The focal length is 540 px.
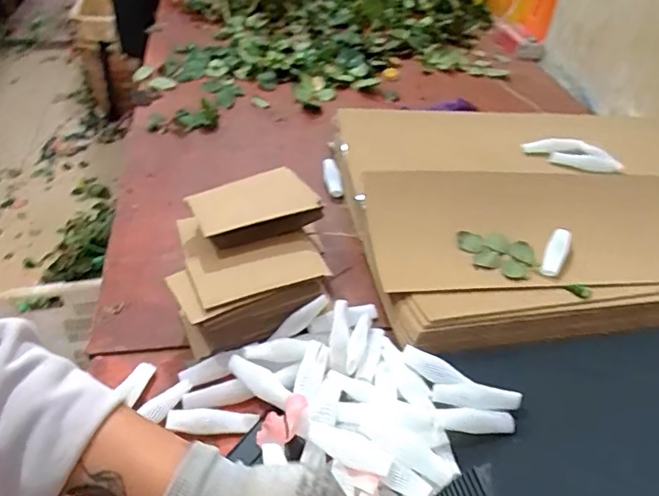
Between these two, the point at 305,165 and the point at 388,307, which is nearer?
the point at 388,307

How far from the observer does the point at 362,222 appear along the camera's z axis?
80.5cm

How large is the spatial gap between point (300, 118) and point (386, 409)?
2.305 feet

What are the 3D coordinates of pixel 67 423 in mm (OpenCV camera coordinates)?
(-163, 109, 334)

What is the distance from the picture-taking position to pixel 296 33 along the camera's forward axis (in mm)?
1428

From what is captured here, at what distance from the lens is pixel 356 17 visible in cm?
160.6

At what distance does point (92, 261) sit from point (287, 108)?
1150 millimetres

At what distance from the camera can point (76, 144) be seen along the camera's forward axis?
8.733 feet

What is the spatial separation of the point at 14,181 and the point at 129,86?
2.259 feet

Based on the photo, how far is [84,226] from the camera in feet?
6.693

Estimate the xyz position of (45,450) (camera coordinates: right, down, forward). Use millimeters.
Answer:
(-171, 122, 325)

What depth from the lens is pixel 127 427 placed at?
343 mm

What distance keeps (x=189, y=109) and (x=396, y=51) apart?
1.874ft

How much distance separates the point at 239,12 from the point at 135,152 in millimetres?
721

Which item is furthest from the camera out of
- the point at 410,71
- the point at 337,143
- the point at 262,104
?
the point at 410,71

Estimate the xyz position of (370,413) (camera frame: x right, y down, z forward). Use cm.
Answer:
(4.0, 15.9, 51.7)

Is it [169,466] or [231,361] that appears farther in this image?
[231,361]

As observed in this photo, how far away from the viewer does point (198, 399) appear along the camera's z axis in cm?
55.2

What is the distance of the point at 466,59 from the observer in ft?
4.339

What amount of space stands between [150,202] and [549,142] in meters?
0.659

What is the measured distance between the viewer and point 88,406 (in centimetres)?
34.5

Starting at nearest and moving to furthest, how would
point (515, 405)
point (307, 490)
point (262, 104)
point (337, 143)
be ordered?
point (307, 490) → point (515, 405) → point (337, 143) → point (262, 104)

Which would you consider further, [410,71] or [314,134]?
[410,71]
